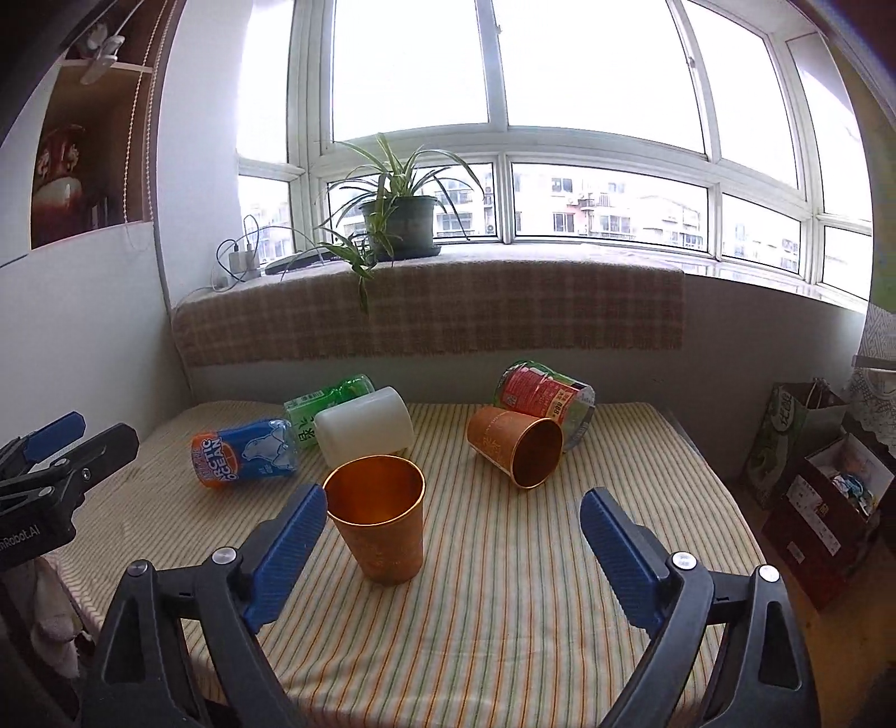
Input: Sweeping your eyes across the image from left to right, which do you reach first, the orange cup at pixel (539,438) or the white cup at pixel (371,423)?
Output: the white cup
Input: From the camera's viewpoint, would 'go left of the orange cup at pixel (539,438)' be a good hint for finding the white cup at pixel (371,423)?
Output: yes
